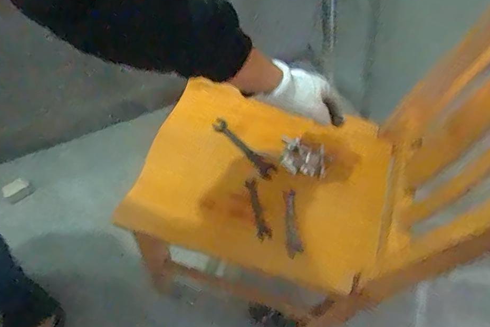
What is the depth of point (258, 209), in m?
0.580
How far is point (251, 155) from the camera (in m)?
0.632
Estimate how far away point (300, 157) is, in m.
0.616
